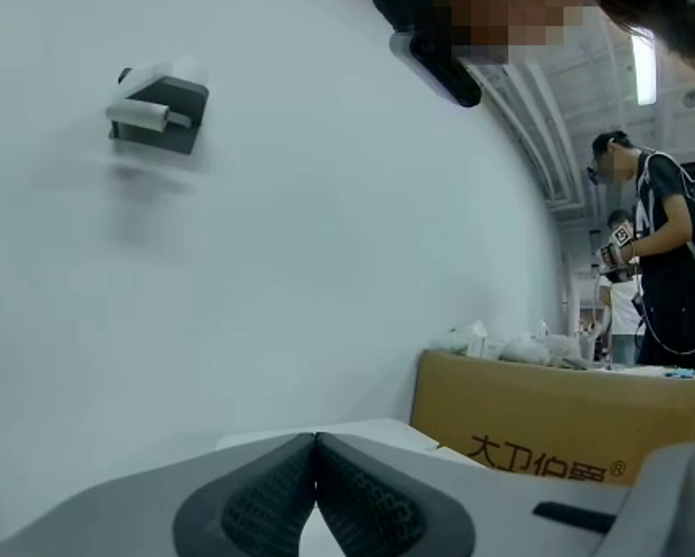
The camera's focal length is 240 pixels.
> What's the z-distance of the spot at pixel 426,158 from the camera in centimeters? Format: JSON
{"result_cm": 92.3}
> Depth ordering question: the spot at pixel 302,309 in front of the spot at pixel 374,382 relative to the camera? Format: JSON
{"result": true}
> How far off is the spot at pixel 130,296 from whoever took this picture in centimeters? Format: JSON
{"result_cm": 35.2}
> Quick check: how far is the spot at pixel 130,296 from the spot at pixel 374,382 in centimeters? Format: JSON
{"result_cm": 63.3}
> Could you check which is nearer to the camera, the spot at pixel 450,286 or the spot at pixel 505,150? Format: JSON
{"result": "spot at pixel 450,286"}
> Find the depth of the spot at pixel 533,244. Answer in centimeters. Format: JSON
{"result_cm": 171.5}
